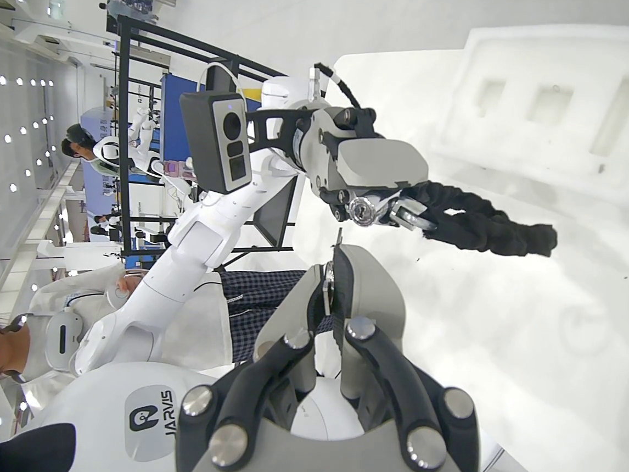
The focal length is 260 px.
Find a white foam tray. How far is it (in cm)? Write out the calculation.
Location: (572, 101)
Opposite edges: (550, 175), (591, 26)
Apparent size = √((591 − 550)² + (175 − 26)²) = 155 px
True size ≈ 19.3 cm
Distance from the camera = focal length × true size ÷ apparent size = 260 × 19.3 ÷ 155 = 32.4 cm
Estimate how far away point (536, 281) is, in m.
0.398
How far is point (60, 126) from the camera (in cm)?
481.0
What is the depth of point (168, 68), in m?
4.014
